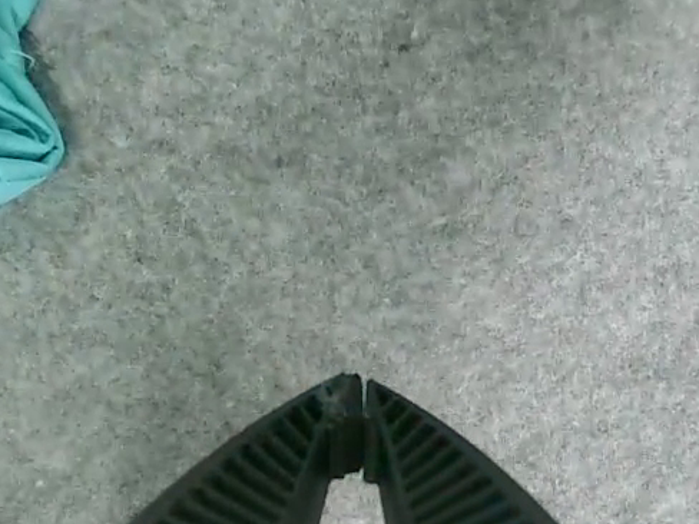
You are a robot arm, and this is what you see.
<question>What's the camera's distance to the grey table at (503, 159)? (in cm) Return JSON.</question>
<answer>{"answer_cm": 22.3}</answer>
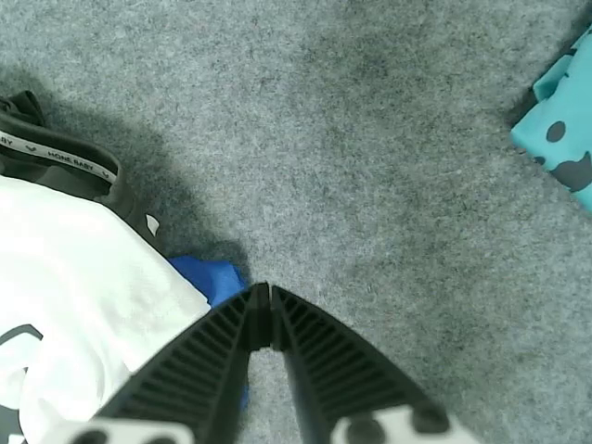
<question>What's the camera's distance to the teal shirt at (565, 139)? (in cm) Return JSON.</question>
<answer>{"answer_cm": 23.1}</answer>
